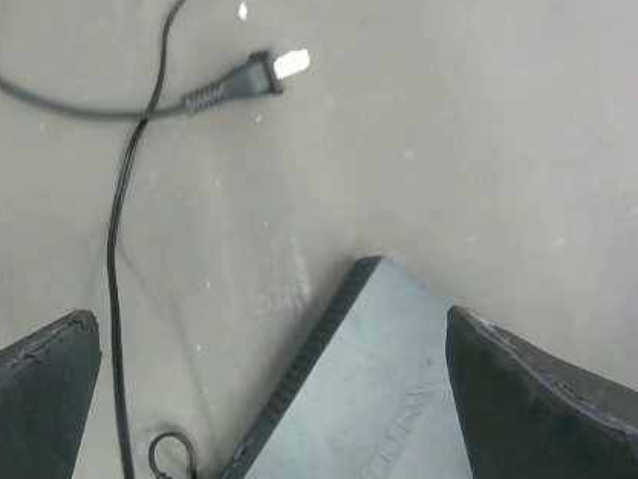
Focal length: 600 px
- sensor-to-pixel (289, 461) distance: 241 mm
- pixel (192, 94) depth estimate: 254 mm
- Euclidean pixel (592, 271)–pixel (572, 133): 76 mm
- pixel (572, 133) z-depth: 339 mm
- measured distance pixel (554, 6) to pixel (289, 461): 280 mm
